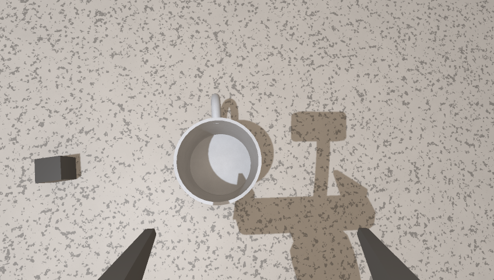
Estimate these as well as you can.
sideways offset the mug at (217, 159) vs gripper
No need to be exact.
5 centimeters to the left

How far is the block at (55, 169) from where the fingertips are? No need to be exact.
Roughly 27 centimeters

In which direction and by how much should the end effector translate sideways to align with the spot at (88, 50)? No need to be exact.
23 centimeters to the left

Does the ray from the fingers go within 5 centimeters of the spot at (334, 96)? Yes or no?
No

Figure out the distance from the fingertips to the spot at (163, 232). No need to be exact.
Roughly 21 centimeters

